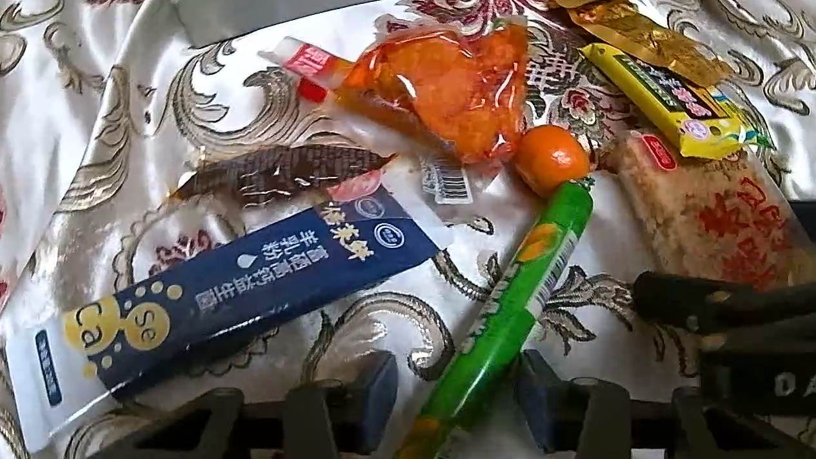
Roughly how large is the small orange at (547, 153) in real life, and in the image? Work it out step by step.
True size ~ 2.6 cm
Endpoints: (533, 128), (563, 181)
Apparent size = sqrt((563 - 533)**2 + (181 - 128)**2) = 61 px
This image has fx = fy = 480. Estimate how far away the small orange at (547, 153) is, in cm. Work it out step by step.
Depth = focal length * true size / apparent size = 480 * 2.6 / 61 = 20.5 cm
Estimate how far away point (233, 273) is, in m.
0.150
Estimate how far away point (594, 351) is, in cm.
16.1
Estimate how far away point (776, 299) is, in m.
0.107
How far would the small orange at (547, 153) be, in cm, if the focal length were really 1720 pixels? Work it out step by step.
Depth = focal length * true size / apparent size = 1720 * 2.6 / 61 = 73.3 cm
